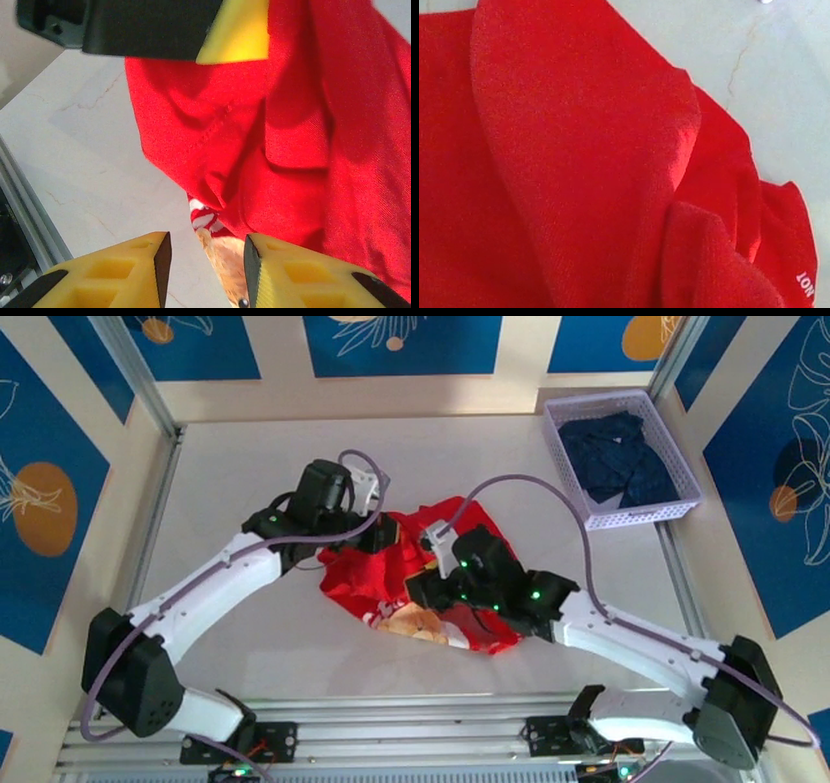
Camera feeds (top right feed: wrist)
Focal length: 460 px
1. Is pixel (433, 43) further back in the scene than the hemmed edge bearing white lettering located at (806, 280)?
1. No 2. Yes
1
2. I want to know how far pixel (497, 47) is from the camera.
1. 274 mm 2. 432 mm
1
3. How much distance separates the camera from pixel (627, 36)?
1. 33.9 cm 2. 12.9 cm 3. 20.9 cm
1
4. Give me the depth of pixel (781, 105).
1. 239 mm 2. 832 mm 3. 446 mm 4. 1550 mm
3
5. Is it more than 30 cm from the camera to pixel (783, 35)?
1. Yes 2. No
1
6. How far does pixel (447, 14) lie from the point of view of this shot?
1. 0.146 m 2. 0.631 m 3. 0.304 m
3
